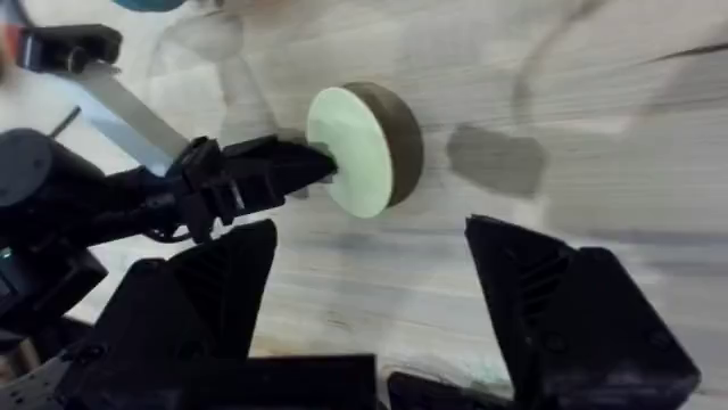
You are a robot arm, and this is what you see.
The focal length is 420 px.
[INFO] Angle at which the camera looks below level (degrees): 53
